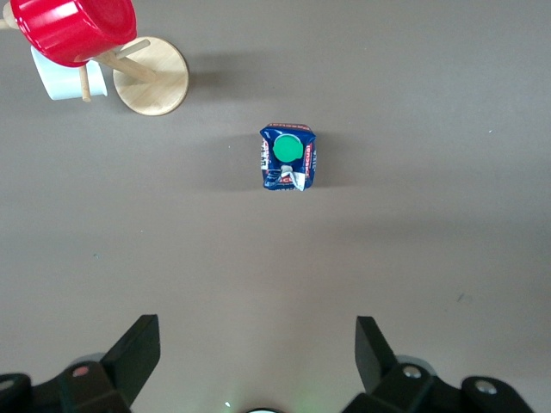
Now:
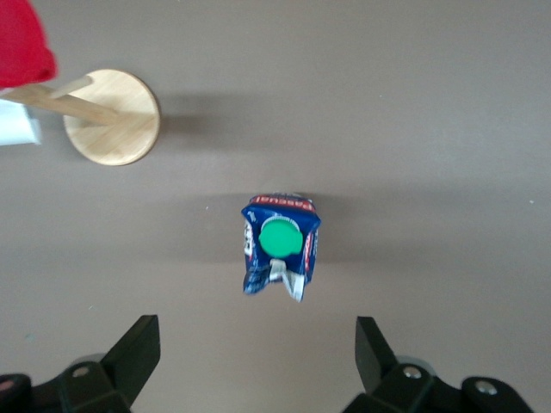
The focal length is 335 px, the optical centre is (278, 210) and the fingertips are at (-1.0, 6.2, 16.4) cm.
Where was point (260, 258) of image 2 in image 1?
[274, 163]
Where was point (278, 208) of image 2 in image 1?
[285, 129]
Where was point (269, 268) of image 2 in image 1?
[280, 170]
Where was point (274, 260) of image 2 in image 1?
[284, 165]
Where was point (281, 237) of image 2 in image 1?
[288, 147]
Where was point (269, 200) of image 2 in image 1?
[279, 125]
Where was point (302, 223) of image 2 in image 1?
[302, 137]
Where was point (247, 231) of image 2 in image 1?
[263, 152]
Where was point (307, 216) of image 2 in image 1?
[306, 133]
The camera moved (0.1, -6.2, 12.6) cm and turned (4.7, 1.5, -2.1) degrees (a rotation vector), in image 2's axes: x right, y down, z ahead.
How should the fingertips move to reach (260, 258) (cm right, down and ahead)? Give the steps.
In image 1: (274, 163)
Lens distortion: small
With the camera's turn undone = (274, 163) rotated by (-4.7, -1.5, 2.1) degrees = (266, 190)
Parallax in y = 190 - 258 = -68 px
Pixels from centre = 190 - 210 = -20 px
Depth = (focal length * move down - pixels from centre * move ahead) / parallax = (335 * (-6.2) - (-20) * 12.6) / (-68) = (-2077 - (-252)) / (-68) = -1825 / (-68) = 26.8 cm
Right of the camera = (x - centre x) * depth / focal length = (260 - 278) * 26.8 / 335 = -1.4 cm
Down from the camera = (y - centre y) * depth / focal length = (258 - 210) * 26.8 / 335 = 3.8 cm
From the fingertips = (right, down, depth) - fingertips = (-1.4, 3.8, 26.8) - (-1.0, 6.2, 16.4) = (-0.4, -2.4, 10.4) cm
Would closing now pinch that exact spot? no
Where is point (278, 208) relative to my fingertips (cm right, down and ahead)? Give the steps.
In image 1: (285, 129)
Lens distortion: small
With the camera's turn undone = (285, 129) rotated by (-4.7, -1.5, 2.1) degrees = (279, 158)
Parallax in y = 158 - 208 = -50 px
Pixels from centre = 158 - 210 = -52 px
Depth = (focal length * move down - pixels from centre * move ahead) / parallax = (335 * (-6.2) - (-52) * 12.6) / (-50) = (-2077 - (-655.2)) / (-50) = -1421.8 / (-50) = 28.4 cm
Right of the camera = (x - centre x) * depth / focal length = (278 - 278) * 28.4 / 335 = 0.0 cm
Down from the camera = (y - centre y) * depth / focal length = (208 - 210) * 28.4 / 335 = -0.2 cm
From the fingertips = (right, down, depth) - fingertips = (0.0, -0.2, 28.4) - (-1.0, 6.2, 16.4) = (1.0, -6.4, 12.0) cm
Would closing now pinch that exact spot? no
